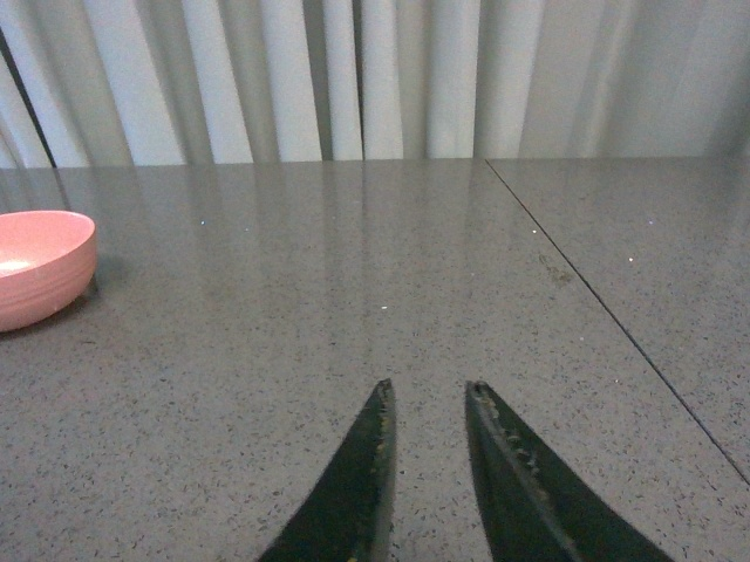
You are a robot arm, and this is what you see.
**Robot, is the bowl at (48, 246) under 0.19 m from your finger tips?**
No

